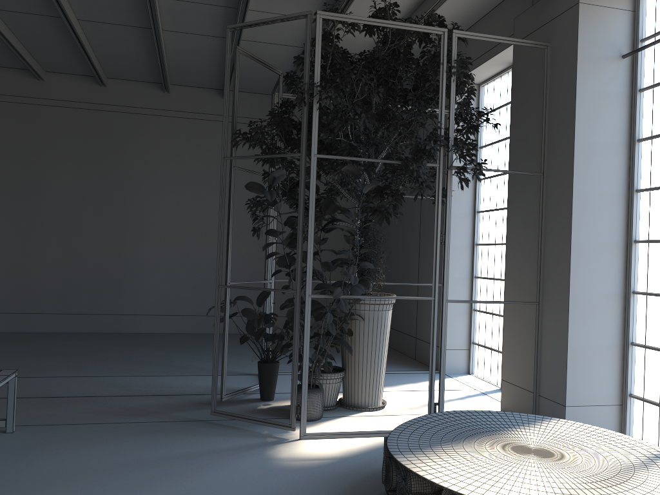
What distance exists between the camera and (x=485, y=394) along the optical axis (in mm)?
6305

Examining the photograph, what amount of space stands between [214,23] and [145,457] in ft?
17.6

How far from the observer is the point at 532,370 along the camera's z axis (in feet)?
16.7

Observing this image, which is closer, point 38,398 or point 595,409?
point 595,409

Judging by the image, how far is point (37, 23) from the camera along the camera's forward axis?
24.4 ft

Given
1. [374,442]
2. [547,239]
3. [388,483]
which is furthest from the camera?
[547,239]

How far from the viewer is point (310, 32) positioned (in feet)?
15.0

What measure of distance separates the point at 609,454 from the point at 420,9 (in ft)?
16.4

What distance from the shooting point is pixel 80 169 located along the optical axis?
9.60 metres

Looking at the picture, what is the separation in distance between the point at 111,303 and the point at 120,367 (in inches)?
118

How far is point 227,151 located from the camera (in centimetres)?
1017

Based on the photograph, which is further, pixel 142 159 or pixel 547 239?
pixel 142 159

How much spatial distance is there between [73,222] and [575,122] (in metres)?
8.01

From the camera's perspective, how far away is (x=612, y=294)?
4.74 metres

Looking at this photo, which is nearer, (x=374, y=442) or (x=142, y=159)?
(x=374, y=442)

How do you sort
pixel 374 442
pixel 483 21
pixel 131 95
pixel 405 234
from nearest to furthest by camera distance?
pixel 374 442 < pixel 483 21 < pixel 405 234 < pixel 131 95

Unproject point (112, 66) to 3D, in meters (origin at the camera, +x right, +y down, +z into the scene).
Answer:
(-3.46, -2.87, 9.09)

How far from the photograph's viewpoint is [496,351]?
22.2 ft

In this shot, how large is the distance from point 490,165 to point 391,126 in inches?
92.8

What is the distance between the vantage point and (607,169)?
186 inches

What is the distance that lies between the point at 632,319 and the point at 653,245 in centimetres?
64

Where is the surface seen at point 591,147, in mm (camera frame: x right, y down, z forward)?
(2149, -824, 4701)

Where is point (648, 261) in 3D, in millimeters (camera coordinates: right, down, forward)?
(2558, 111, 4588)
